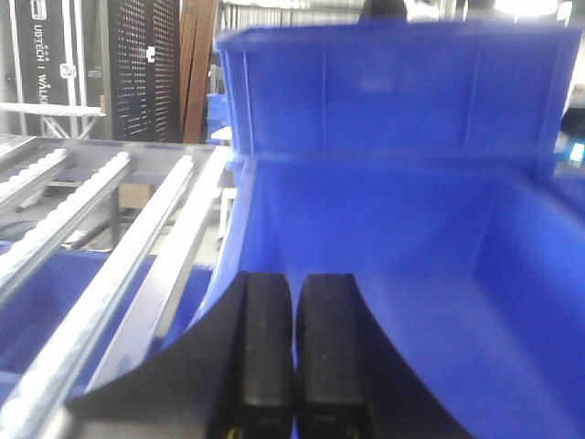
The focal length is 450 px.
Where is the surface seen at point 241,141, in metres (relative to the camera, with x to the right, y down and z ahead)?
(-0.057, -0.079, 0.619)

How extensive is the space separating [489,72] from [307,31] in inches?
9.45

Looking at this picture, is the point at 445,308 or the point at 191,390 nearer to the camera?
the point at 191,390

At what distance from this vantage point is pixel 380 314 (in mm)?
575

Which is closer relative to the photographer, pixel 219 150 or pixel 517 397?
pixel 517 397

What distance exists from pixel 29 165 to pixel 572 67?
3.364 feet

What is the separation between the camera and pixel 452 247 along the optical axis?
25.02 inches

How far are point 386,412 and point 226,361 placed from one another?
0.092ft

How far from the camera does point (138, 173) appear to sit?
107.9 cm

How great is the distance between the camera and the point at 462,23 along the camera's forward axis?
0.58 meters

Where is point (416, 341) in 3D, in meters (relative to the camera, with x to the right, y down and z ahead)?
(0.158, 0.170, 0.538)

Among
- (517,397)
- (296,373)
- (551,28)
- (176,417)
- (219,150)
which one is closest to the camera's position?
(176,417)

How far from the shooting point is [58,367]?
0.48 metres

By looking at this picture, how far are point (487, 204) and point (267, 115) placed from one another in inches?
12.58

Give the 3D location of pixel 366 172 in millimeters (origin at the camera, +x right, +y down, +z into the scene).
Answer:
(112, -34, 599)

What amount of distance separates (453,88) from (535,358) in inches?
13.27

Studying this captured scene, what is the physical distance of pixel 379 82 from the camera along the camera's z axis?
58.9 cm

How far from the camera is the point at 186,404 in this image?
0.07m

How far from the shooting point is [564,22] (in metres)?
0.54

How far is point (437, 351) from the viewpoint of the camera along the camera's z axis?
20.69 inches

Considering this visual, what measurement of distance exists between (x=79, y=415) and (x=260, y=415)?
0.098ft

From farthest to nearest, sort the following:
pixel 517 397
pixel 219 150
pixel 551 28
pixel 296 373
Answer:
pixel 219 150 → pixel 551 28 → pixel 517 397 → pixel 296 373

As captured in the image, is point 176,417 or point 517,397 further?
point 517,397
